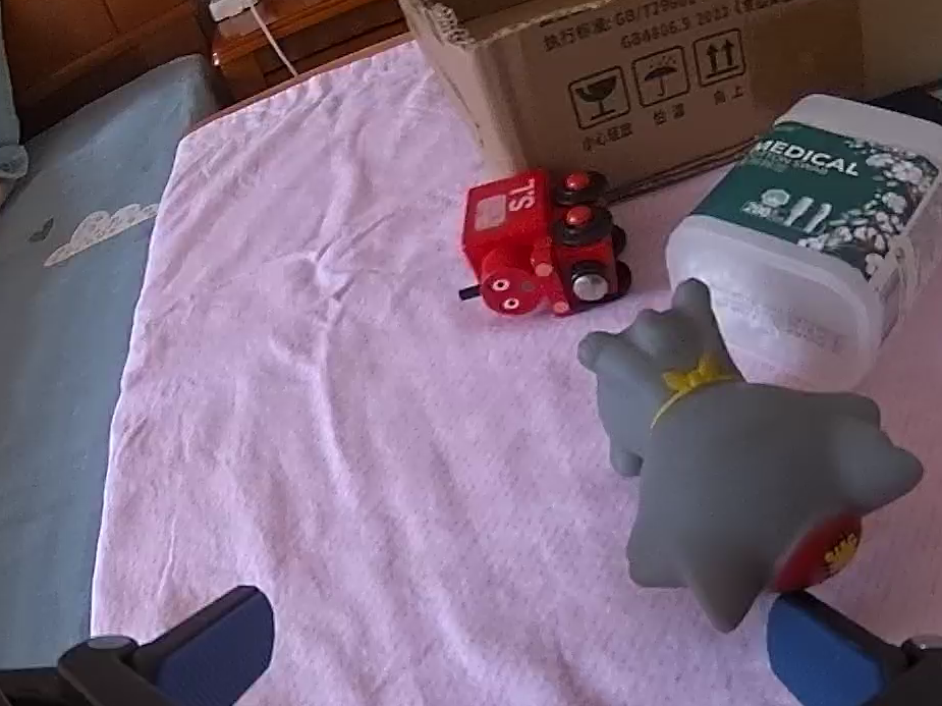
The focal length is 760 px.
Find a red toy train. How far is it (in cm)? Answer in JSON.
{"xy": [546, 246], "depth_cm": 22.7}
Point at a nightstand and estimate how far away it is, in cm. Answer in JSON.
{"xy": [307, 16], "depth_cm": 84.1}
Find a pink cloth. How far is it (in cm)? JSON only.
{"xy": [378, 393], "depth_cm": 24.0}
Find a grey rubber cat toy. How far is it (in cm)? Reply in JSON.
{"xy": [734, 465], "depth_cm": 13.3}
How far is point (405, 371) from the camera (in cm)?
24.4
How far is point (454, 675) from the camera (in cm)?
16.9
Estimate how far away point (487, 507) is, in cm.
20.0
